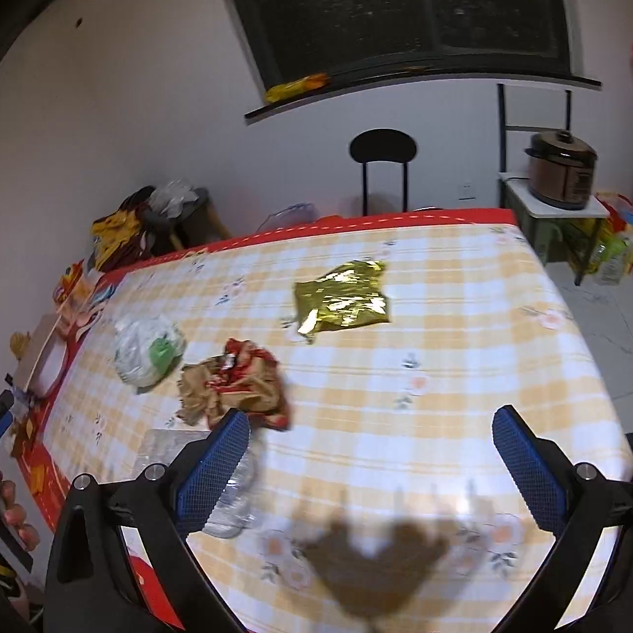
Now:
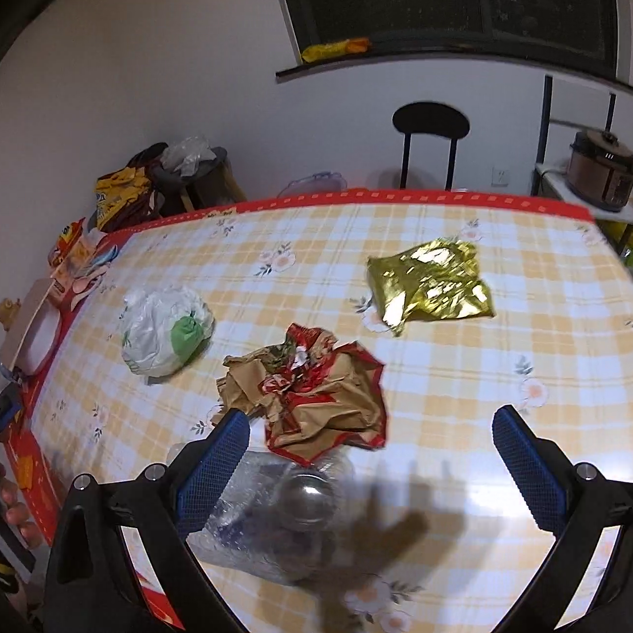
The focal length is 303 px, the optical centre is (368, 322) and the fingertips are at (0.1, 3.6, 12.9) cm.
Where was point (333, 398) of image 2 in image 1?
[250, 389]
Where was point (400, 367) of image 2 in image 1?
[309, 368]
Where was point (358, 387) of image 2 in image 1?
[267, 381]
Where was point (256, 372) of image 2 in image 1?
[202, 374]
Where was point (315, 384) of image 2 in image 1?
[237, 379]
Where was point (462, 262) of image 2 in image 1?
[369, 278]
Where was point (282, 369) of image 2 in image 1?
[218, 370]
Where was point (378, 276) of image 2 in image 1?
[300, 297]
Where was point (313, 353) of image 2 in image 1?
[239, 358]
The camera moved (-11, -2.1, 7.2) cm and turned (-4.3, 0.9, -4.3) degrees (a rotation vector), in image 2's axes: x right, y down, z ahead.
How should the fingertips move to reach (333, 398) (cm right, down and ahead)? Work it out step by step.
Match in image 1: (250, 389)
Lens distortion: too large to triangulate
Depth ≈ 22.9 cm
Right of the camera ≈ -2.6 cm
Down from the camera ≈ 5.9 cm
Offset = (right, down, depth) − fingertips = (-2.6, 5.9, 22.9) − (0.1, 3.6, 12.9) = (-2.7, 2.3, 10.0) cm
Between the fingers? no
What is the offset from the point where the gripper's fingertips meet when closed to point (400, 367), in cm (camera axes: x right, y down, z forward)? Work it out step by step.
Match in image 1: (309, 368)
Lens distortion: small
With the camera's turn undone = (309, 368) rotated by (4.3, -0.9, 4.3) degrees = (302, 340)
Parallax in x = 302 − 400 = -98 px
Pixels from centre = 302 − 368 = -66 px
Depth = (focal length × move right − pixels from centre × move ahead) / parallax = (303 × (-11) − (-66) × 7.2) / (-98) = (-3333 − (-475.2)) / (-98) = -2857.8 / (-98) = 29.2 cm
Right of the camera = (x − centre x) × depth / focal length = (400 − 368) × 29.2 / 303 = 3.1 cm
Down from the camera = (y − centre y) × depth / focal length = (367 − 322) × 29.2 / 303 = 4.3 cm
Offset = (right, down, depth) − fingertips = (3.1, 4.3, 29.2) − (0.1, 3.6, 12.9) = (3.0, 0.7, 16.3) cm
Between the fingers? no
